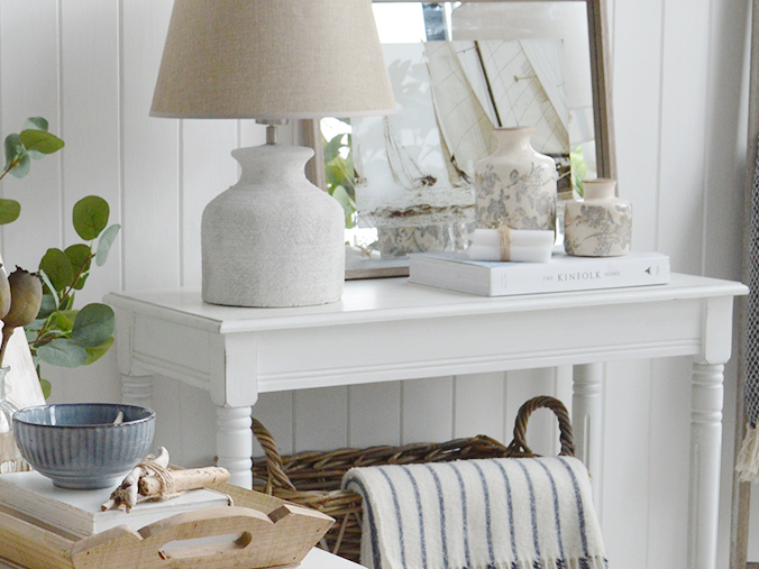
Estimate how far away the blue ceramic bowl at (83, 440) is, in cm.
173.5
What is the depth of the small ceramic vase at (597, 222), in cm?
282.0
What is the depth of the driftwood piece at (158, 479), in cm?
173.4
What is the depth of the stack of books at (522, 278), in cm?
274.4
